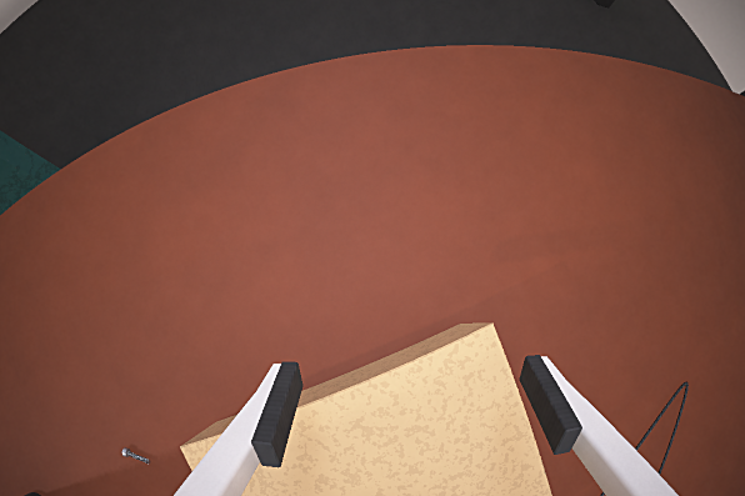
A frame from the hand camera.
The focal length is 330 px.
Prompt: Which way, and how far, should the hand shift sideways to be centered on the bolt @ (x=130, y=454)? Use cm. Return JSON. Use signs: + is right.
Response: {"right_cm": -20.9}

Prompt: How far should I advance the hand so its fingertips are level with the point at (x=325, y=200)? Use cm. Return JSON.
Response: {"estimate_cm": 12.8}

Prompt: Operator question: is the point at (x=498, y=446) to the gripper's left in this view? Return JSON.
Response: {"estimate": false}

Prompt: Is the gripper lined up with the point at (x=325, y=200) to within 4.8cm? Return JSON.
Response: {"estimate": false}

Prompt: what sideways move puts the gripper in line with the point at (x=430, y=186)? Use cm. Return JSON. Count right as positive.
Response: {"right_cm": 2.2}

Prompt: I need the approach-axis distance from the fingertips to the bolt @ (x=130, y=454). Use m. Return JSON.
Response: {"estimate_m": 0.010}

